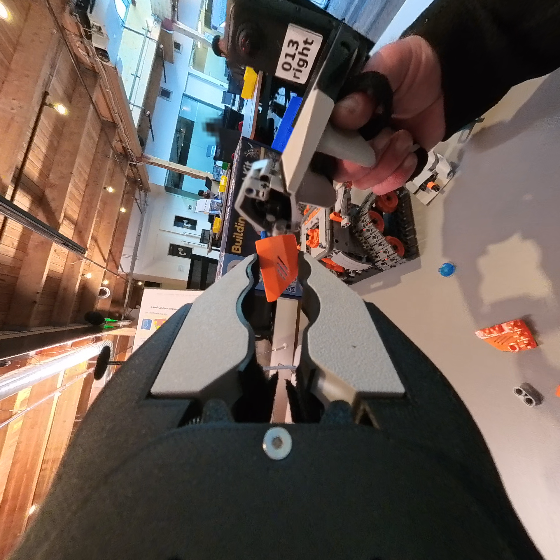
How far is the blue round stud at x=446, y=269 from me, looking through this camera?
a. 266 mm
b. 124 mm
a
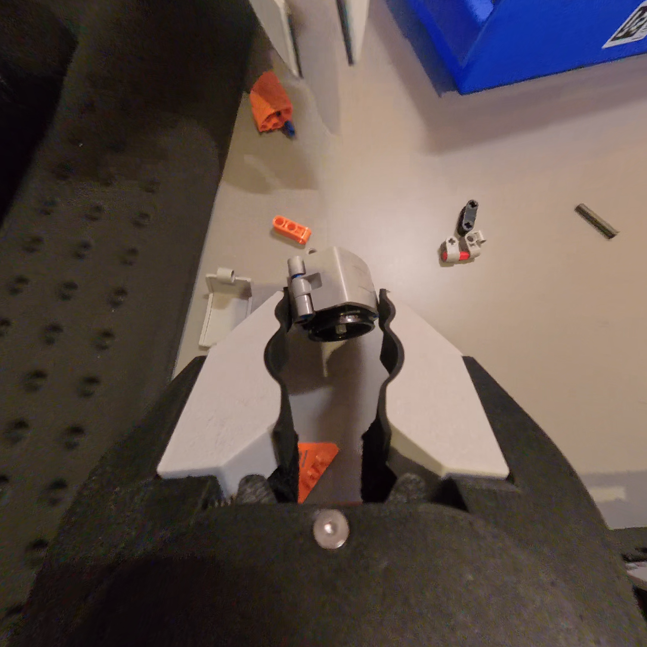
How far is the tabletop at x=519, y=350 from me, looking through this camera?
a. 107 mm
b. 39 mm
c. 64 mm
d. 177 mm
d
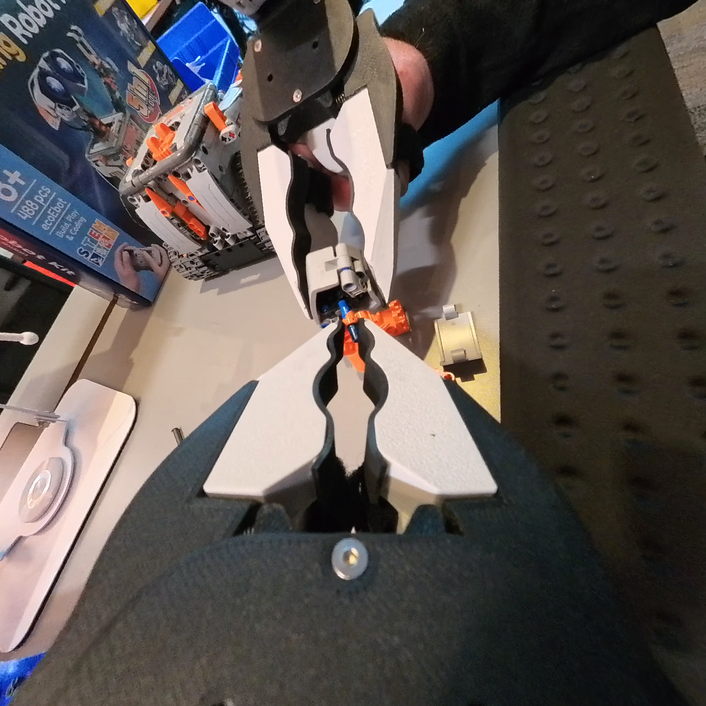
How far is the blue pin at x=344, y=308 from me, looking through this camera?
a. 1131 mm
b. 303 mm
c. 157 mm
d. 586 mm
c
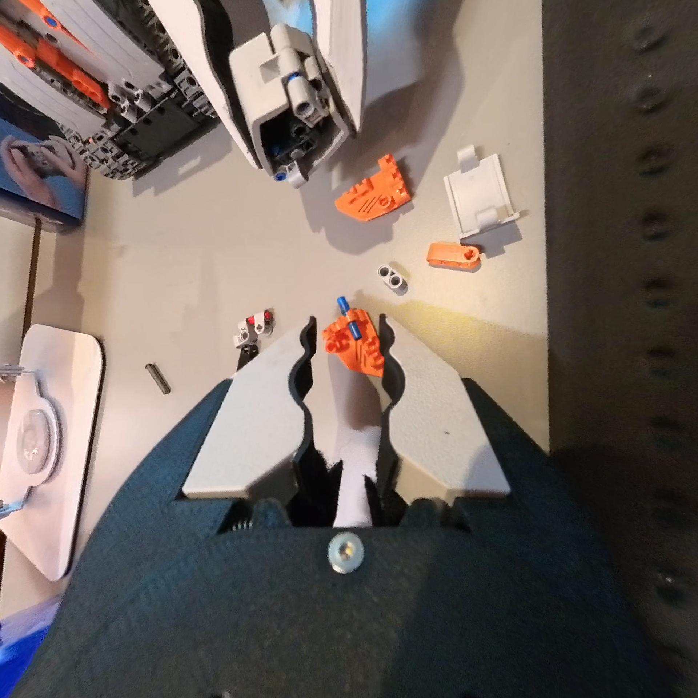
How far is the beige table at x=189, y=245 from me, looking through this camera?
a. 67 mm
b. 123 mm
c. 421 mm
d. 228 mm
d
